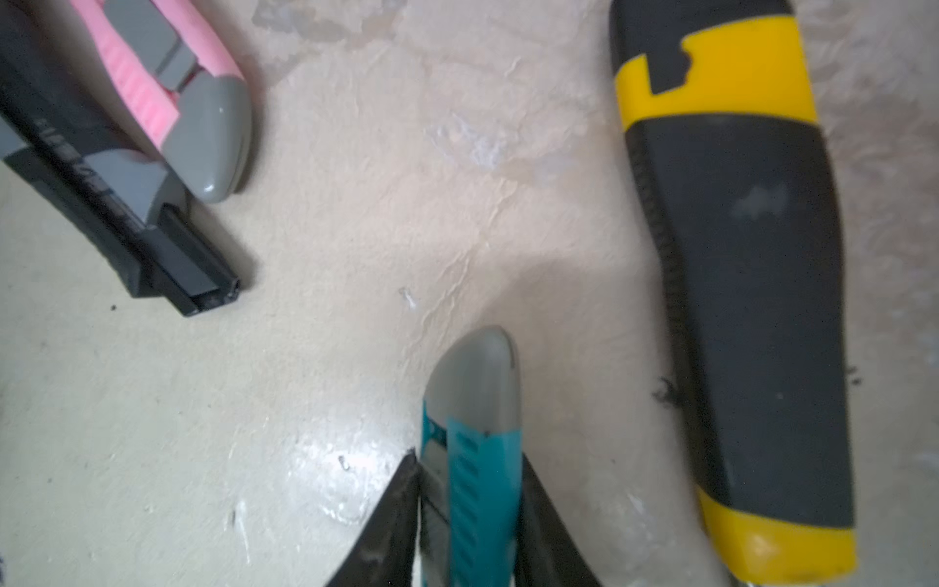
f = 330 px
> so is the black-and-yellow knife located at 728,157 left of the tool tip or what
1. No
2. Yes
1. No
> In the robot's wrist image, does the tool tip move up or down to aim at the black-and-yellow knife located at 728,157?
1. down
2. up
2. up
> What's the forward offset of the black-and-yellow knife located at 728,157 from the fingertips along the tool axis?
1.5 cm
